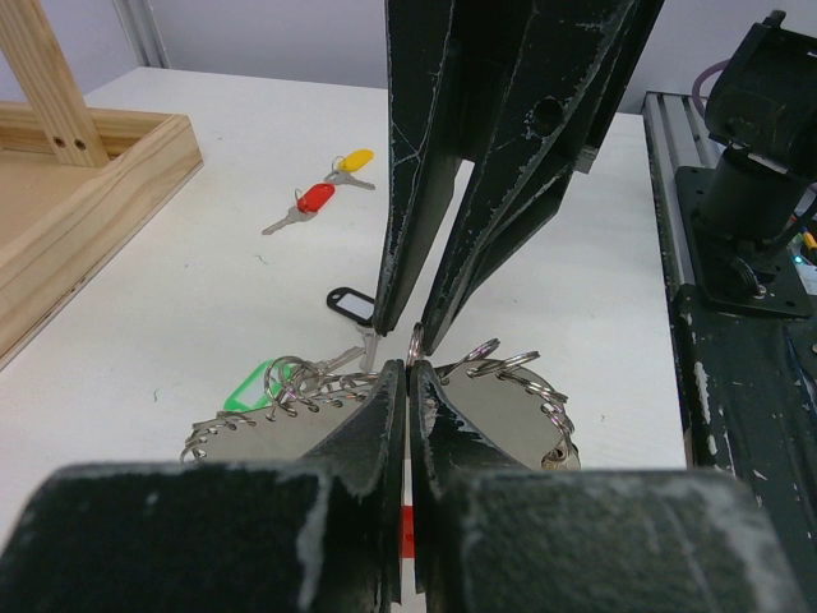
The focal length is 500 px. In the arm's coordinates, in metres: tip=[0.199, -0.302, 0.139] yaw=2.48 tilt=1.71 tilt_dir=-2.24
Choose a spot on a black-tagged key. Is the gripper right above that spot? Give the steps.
Black-tagged key: at (347, 303)
Going straight down, the gripper lands at: (422, 546)
Error right in the image ≈ -0.050 m
Error up in the image ≈ 0.165 m
Image right, in the arm's axes = (cos(yaw), sin(yaw)) = (cos(2.48), sin(2.48)) = (-0.789, 0.614)
Image up, in the arm's axes = (-sin(yaw), cos(yaw)) = (-0.614, -0.789)
Move = error right × image right + error up × image up = -0.050 × (-0.789, 0.614) + 0.165 × (-0.614, -0.789) = (-0.062, -0.161) m
Goal = tip + move = (0.199, -0.302) + (-0.062, -0.161) = (0.137, -0.463) m
Distance to move = √((-0.062)² + (-0.161)²) = 0.173 m
Lined up (within 0.02 m)? 0.173 ≥ 0.02, so no
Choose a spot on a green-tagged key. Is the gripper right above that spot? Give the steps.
Green-tagged key: at (249, 387)
Going straight down, the gripper lands at: (422, 546)
Error right in the image ≈ -0.104 m
Error up in the image ≈ 0.094 m
Image right, in the arm's axes = (cos(yaw), sin(yaw)) = (cos(2.48), sin(2.48)) = (-0.789, 0.614)
Image up, in the arm's axes = (-sin(yaw), cos(yaw)) = (-0.614, -0.789)
Move = error right × image right + error up × image up = -0.104 × (-0.789, 0.614) + 0.094 × (-0.614, -0.789) = (0.024, -0.138) m
Goal = tip + move = (0.199, -0.302) + (0.024, -0.138) = (0.223, -0.440) m
Distance to move = √(0.024² + (-0.138)²) = 0.140 m
Lined up (within 0.02 m)? 0.140 ≥ 0.02, so no
